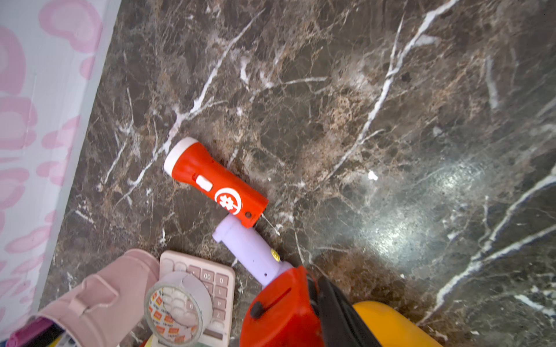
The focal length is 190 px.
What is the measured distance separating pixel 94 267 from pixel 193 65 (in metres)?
0.32

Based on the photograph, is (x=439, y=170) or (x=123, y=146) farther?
(x=123, y=146)

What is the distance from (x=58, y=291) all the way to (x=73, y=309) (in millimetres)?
197

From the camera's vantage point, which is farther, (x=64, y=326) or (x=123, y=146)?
(x=123, y=146)

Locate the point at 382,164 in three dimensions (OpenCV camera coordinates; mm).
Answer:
(119, -9, 210)

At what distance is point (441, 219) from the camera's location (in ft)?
0.68

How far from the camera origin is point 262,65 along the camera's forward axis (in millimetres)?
222

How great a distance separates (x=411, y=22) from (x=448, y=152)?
0.13 m

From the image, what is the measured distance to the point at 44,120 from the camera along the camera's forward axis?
291 millimetres

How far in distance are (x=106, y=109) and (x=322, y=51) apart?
0.29 m

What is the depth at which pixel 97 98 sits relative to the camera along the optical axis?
0.27m

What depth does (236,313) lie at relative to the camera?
0.27 meters

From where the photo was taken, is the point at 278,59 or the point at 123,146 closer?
the point at 278,59

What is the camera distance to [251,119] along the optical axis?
0.757 ft

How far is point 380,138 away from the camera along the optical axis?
20.8cm

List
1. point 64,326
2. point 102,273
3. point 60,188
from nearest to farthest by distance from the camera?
point 64,326 < point 102,273 < point 60,188

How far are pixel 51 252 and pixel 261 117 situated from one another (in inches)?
15.98

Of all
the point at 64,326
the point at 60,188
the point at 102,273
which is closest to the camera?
the point at 64,326

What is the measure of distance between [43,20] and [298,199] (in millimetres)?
426

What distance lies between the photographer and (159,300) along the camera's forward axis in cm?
26.2

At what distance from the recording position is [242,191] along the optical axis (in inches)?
8.49

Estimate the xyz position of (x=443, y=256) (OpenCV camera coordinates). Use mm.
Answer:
(184, 85, 210)

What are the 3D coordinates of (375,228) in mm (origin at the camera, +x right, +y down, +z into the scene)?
(116, 58, 220)
